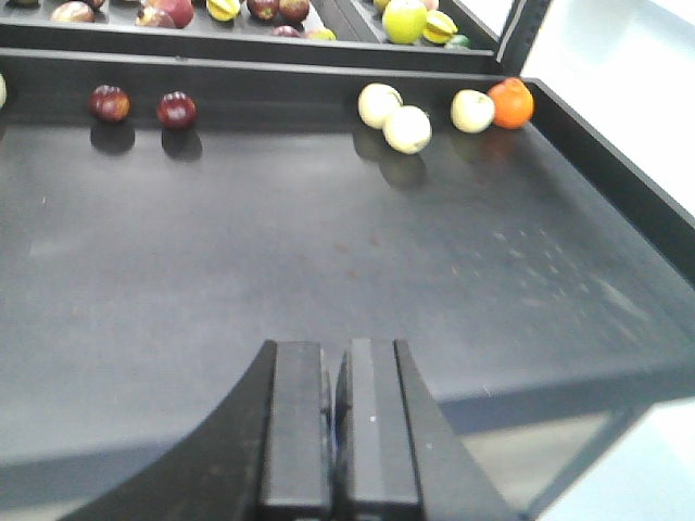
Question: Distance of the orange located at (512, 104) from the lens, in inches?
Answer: 40.7 in

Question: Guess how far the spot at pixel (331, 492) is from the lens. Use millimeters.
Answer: 77 mm

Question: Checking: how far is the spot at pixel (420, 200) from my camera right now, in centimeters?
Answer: 85.3 cm

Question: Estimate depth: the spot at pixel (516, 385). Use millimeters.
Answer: 528 mm

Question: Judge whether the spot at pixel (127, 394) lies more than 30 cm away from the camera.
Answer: Yes

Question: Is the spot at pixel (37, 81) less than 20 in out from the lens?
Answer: No

